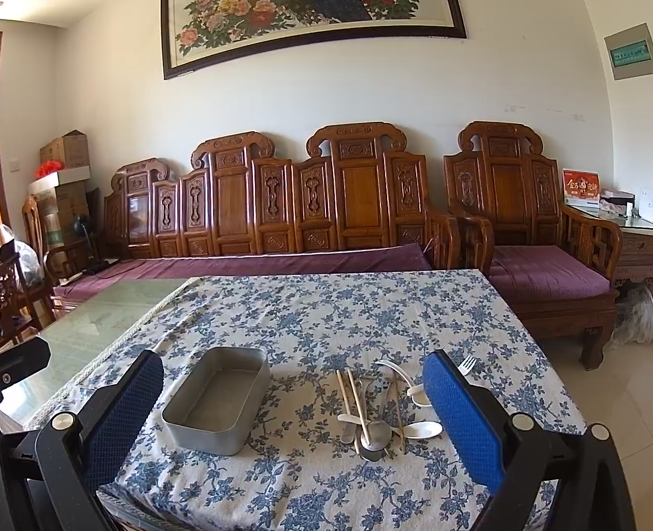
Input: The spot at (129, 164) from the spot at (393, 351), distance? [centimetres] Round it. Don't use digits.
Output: two hundred six centimetres
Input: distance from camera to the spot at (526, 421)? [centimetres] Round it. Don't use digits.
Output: seven centimetres
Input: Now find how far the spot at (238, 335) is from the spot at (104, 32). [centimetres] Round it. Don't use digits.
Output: two hundred fifty-two centimetres
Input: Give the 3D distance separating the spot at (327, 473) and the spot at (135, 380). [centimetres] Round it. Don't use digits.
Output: thirty-six centimetres
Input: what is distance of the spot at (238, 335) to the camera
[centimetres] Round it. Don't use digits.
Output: seventy centimetres
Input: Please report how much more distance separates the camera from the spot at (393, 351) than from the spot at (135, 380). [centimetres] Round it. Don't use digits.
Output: fifty-two centimetres
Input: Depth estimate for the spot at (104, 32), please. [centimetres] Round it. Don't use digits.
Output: one hundred forty-eight centimetres
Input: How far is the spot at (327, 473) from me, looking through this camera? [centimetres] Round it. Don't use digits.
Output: thirty-five centimetres
